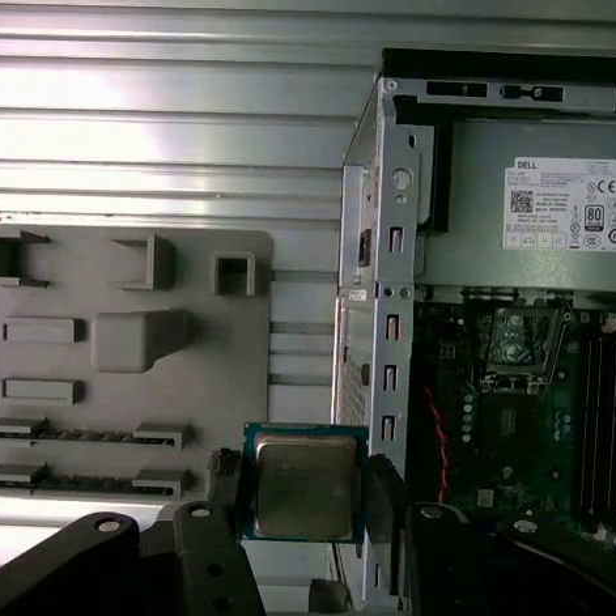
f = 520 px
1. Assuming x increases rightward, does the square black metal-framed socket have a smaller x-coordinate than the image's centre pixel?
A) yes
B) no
B
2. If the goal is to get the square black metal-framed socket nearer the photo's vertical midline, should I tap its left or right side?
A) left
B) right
B
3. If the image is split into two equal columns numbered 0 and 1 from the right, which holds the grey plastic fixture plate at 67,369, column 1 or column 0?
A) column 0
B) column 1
B
